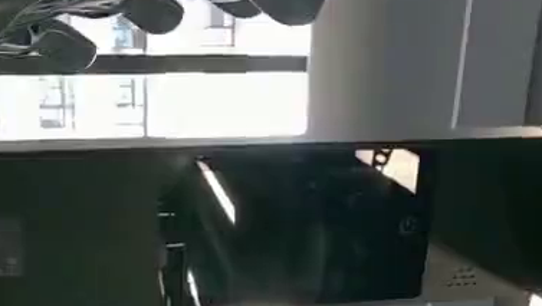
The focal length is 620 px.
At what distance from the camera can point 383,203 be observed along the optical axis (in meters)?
0.524

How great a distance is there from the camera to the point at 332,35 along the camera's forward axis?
239.2cm

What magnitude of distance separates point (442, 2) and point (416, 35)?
153mm

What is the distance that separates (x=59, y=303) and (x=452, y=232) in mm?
332

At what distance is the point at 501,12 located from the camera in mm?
2522

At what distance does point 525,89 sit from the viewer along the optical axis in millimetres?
2618

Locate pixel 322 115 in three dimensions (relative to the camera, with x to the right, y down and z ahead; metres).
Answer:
(0.187, -0.141, 2.446)

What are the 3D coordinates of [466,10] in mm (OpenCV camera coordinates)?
(728, -538, 2511)

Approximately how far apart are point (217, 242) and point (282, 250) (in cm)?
5.5

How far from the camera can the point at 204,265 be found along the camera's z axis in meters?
0.491

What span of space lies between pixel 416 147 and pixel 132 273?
250mm

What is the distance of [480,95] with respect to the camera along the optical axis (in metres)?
2.573

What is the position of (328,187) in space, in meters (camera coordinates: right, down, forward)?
(0.044, 0.028, 0.507)

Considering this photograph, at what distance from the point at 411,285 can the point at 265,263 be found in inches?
5.28

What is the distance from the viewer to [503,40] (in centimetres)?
254.8

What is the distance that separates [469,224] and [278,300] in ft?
0.577

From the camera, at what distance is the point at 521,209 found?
22.11 inches

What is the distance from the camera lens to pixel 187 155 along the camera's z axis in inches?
18.47
